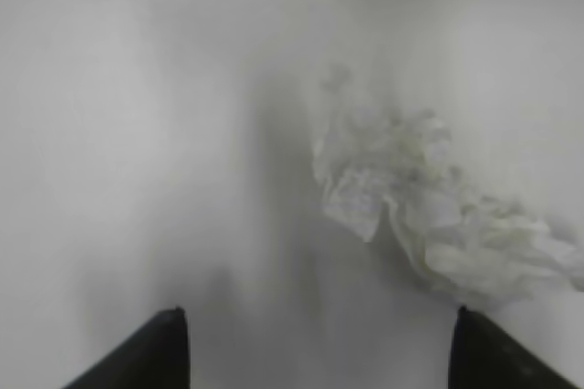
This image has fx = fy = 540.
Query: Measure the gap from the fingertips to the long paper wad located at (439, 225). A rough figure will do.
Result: It's 7 centimetres.
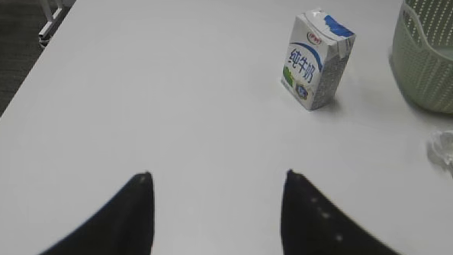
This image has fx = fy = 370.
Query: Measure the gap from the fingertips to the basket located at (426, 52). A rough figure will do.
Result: It's 40 centimetres.
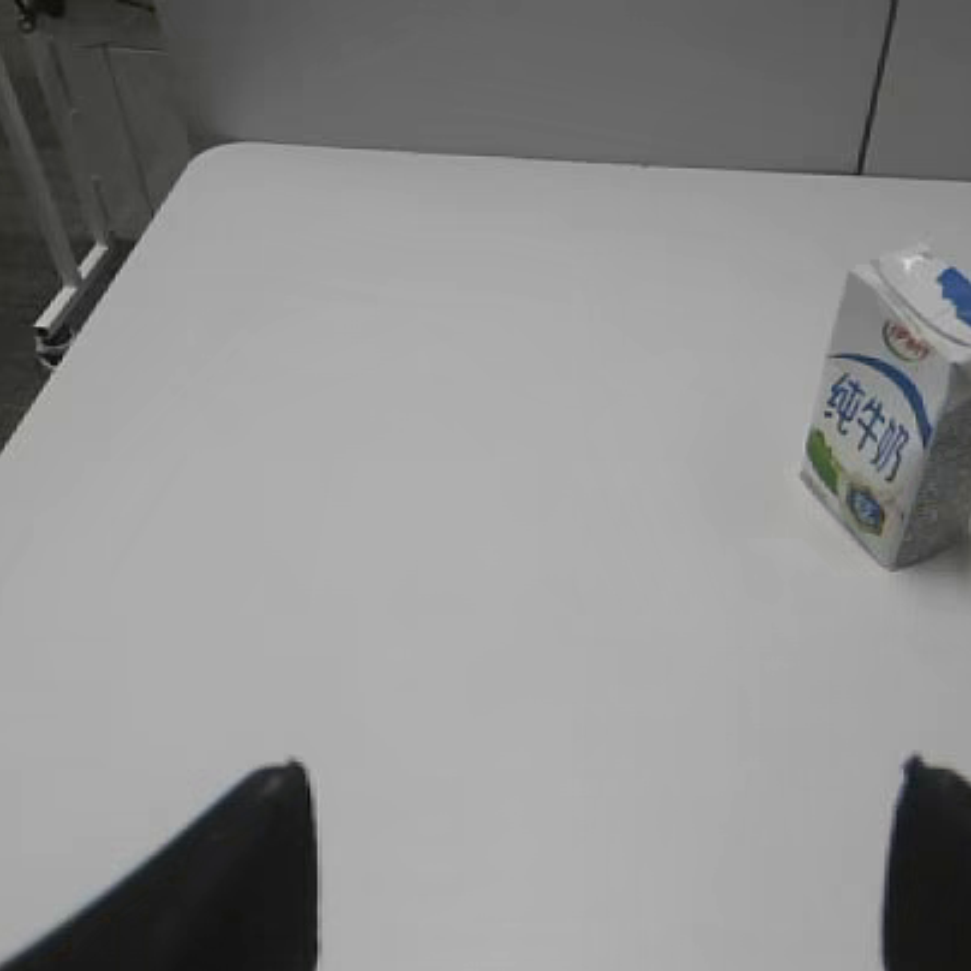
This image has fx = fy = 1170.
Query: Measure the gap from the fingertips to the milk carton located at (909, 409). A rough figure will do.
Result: It's 35 centimetres.
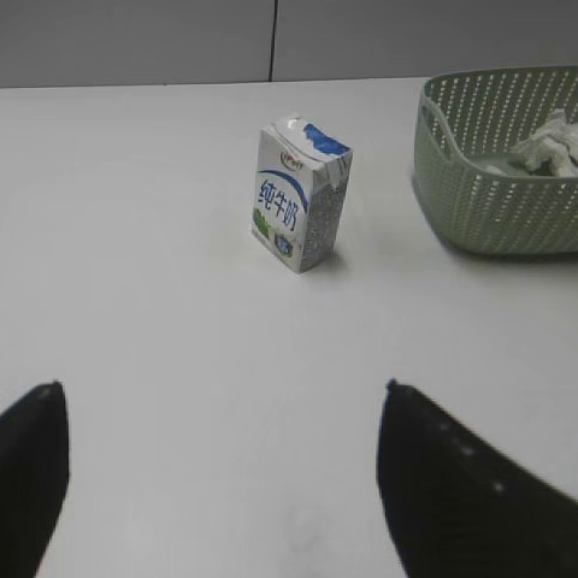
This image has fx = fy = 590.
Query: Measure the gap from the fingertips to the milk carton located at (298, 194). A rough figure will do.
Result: It's 34 centimetres.
